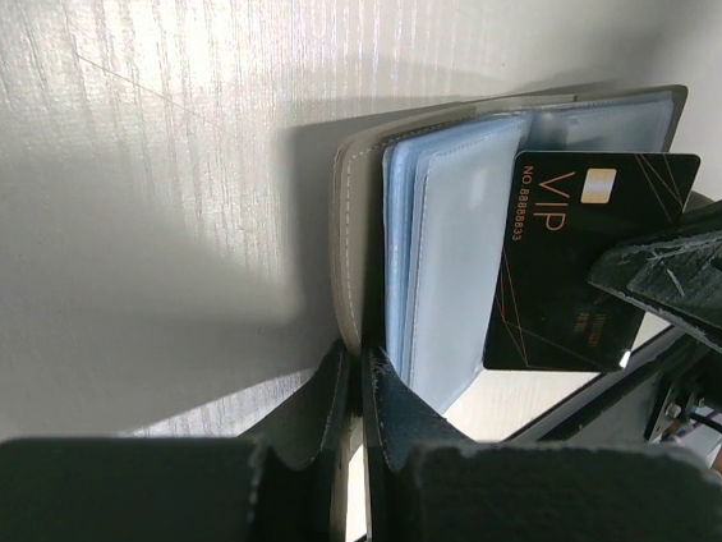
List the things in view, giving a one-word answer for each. Card, holder, gripper, surface
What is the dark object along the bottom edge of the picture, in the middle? The gripper's jaws
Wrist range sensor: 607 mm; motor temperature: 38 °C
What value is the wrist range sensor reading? The wrist range sensor reads 607 mm.
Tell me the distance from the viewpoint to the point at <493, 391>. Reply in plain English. The range from the camera to the point at <493, 391> is 21 cm.
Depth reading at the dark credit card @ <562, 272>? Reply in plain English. The dark credit card @ <562, 272> is at a depth of 16 cm.
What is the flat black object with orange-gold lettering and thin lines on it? It is a black VIP card.
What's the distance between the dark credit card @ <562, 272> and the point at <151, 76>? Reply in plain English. As the crow flies, the dark credit card @ <562, 272> to the point at <151, 76> is 13 cm.
